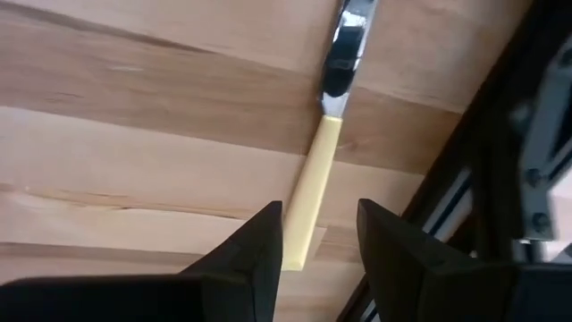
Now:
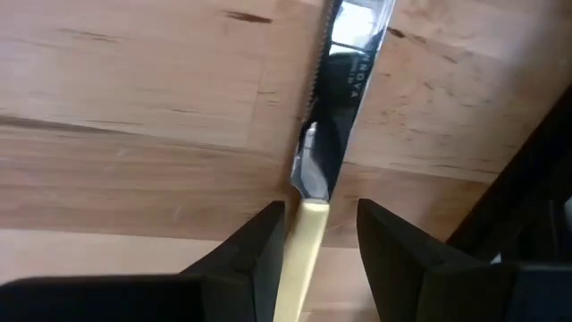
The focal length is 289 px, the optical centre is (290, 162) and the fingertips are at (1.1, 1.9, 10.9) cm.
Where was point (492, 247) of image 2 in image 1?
[462, 164]
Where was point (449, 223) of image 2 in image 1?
[433, 147]
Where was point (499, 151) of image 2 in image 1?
[466, 86]
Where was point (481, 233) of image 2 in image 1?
[456, 153]
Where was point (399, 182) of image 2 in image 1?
[397, 108]
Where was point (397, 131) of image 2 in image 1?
[395, 65]
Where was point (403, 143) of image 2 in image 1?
[399, 75]
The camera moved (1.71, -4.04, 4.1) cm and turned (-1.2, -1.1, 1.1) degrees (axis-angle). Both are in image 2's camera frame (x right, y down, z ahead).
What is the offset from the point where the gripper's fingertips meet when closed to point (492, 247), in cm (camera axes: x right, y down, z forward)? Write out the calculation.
Same point in image 1: (462, 164)
Lens distortion: small
With the camera's turn undone = (462, 164) rotated by (1.2, 1.1, -1.1) degrees = (470, 155)
Disparity in y = 155 - 247 = -92 px
Pixels from centre = 155 - 162 = -7 px
Depth = (focal length × move down - pixels from centre × move ahead) / disparity = (289 × (-4.04) - (-7) × 4.1) / (-92) = (-1167.56 - (-28.7)) / (-92) = -1138.86 / (-92) = 12.4 cm
Right of the camera = (x - centre x) × depth / focal length = (492 - 290) × 12.4 / 289 = 8.7 cm
Down from the camera = (y - centre y) × depth / focal length = (247 - 162) × 12.4 / 289 = 3.6 cm
Offset = (right, down, depth) - fingertips = (8.7, 3.6, 12.4) - (1.1, 1.9, 10.9) = (7.6, 1.7, 1.5) cm
Is that point where the fingertips would close? no
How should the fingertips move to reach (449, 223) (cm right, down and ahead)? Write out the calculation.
Same point in image 1: (433, 147)
Lens distortion: small
With the camera's turn undone = (433, 147) rotated by (1.2, 1.1, -1.1) degrees = (440, 138)
Disparity in y = 138 - 223 = -85 px
Pixels from centre = 138 - 162 = -24 px
Depth = (focal length × move down - pixels from centre × move ahead) / disparity = (289 × (-4.04) - (-24) × 4.1) / (-85) = (-1167.56 - (-98.4)) / (-85) = -1069.16 / (-85) = 12.6 cm
Right of the camera = (x - centre x) × depth / focal length = (449 - 290) × 12.6 / 289 = 6.9 cm
Down from the camera = (y - centre y) × depth / focal length = (223 - 162) × 12.6 / 289 = 2.7 cm
Offset = (right, down, depth) - fingertips = (6.9, 2.7, 12.6) - (1.1, 1.9, 10.9) = (5.8, 0.8, 1.7) cm
Is that point where the fingertips would close? no
